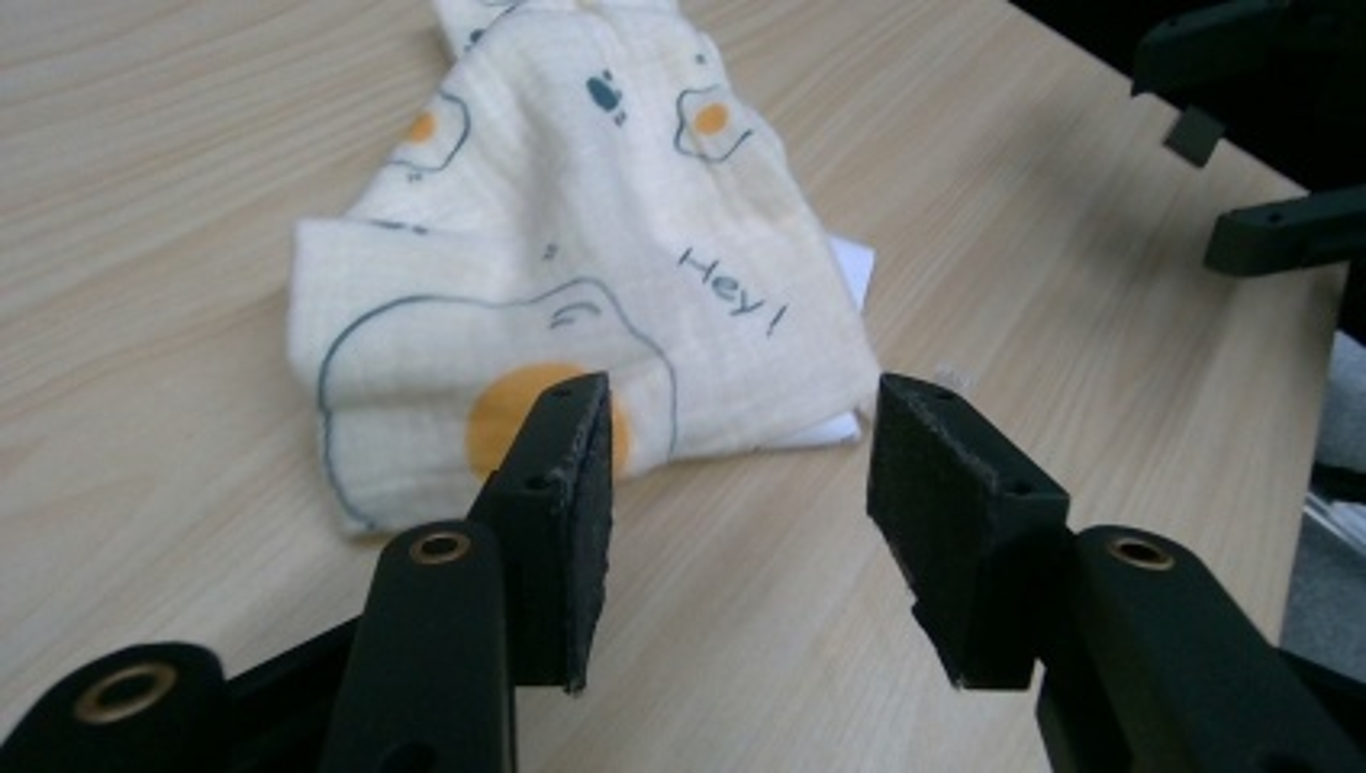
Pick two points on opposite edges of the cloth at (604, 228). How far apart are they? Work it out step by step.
Physical span: about 13.2 cm
Endpoints: (291, 290), (797, 190)
Span in the image = sqrt((797 - 291)^2 + (290 - 190)^2) = 516 px
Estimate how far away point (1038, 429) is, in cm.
21.3
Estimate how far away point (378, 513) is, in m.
0.149
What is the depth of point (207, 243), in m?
0.177
